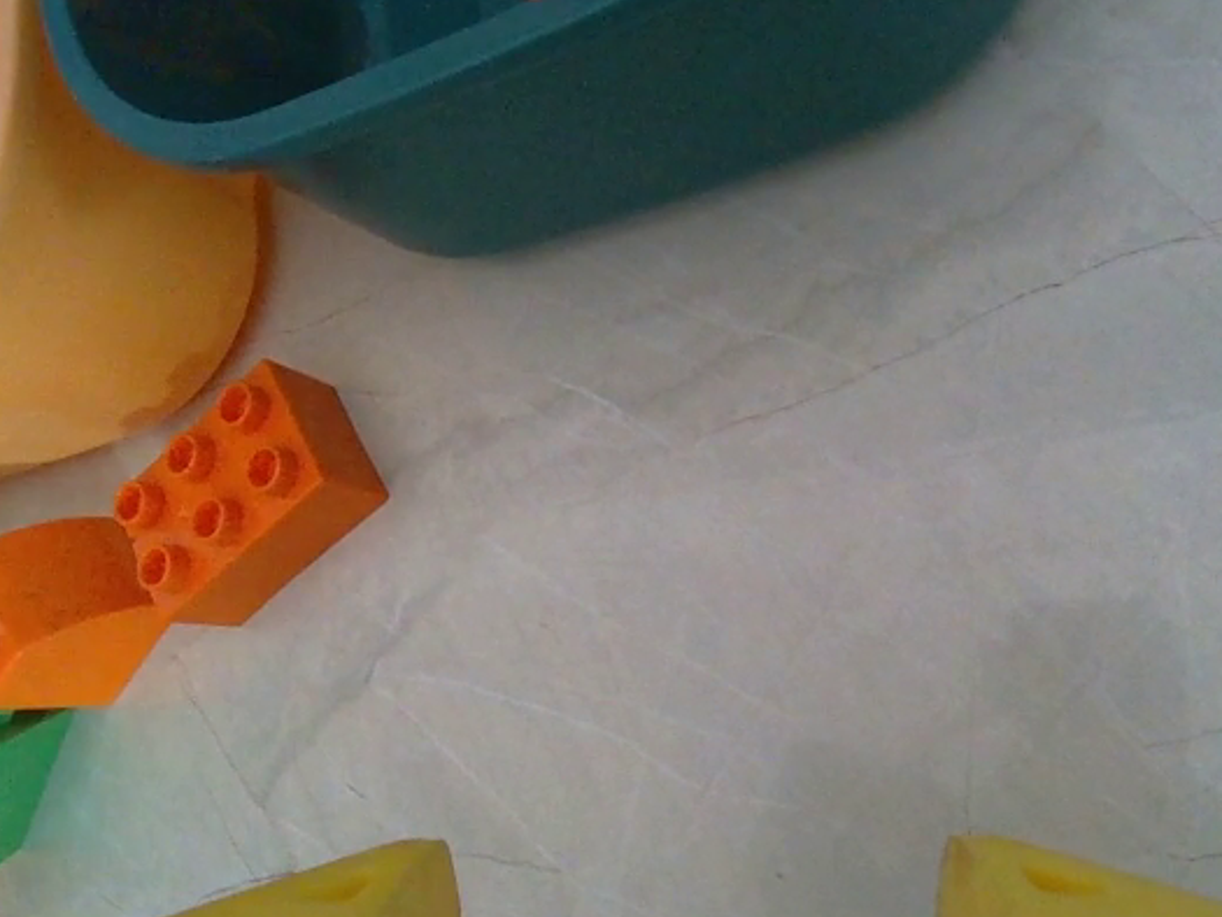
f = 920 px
**Before I go further, how long is the orange-red lego near [268, 480]? Answer in inches. Leave out the unit.**
2.0

**Would the orange-red lego near [268, 480] make it through a 3 inches-wide passage? (Y/N)**
Y.

**Hey, which is nearer the camera, the larger green brick or the teal tub?**
teal tub

